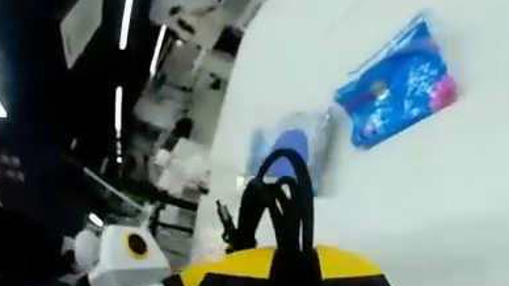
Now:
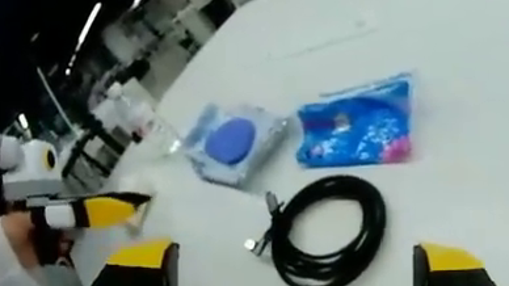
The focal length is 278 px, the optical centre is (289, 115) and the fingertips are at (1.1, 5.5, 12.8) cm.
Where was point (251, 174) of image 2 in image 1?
[319, 177]
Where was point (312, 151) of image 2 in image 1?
[365, 130]
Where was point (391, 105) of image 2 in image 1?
[418, 51]
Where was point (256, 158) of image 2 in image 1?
[317, 160]
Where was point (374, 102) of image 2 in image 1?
[401, 56]
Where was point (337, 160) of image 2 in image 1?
[391, 128]
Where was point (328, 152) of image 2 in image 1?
[380, 125]
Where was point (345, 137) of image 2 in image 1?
[388, 102]
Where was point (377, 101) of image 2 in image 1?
[403, 53]
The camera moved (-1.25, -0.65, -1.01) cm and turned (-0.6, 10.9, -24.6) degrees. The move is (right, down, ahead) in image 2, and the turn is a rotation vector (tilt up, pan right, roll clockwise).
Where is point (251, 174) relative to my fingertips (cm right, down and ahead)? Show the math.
Match in image 1: (319, 177)
Lens distortion: too large to triangulate
Depth by eye ≈ 33.5 cm
Right of the camera ≈ -4.6 cm
Down from the camera ≈ 7.3 cm
Offset = (right, down, depth) - fingertips = (-4.6, 7.3, 33.5) - (1.1, 5.5, 12.8) = (-5.7, 1.8, 20.7) cm
Between the fingers? no
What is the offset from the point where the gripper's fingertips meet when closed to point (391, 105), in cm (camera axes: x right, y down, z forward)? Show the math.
Match in image 1: (418, 51)
Lens distortion: too large to triangulate
Depth by eye ≈ 26.0 cm
Right of the camera ≈ 10.0 cm
Down from the camera ≈ -1.0 cm
Offset = (right, down, depth) - fingertips = (10.0, -1.0, 26.0) - (1.1, 5.5, 12.8) = (8.9, -6.5, 13.2) cm
Between the fingers? no
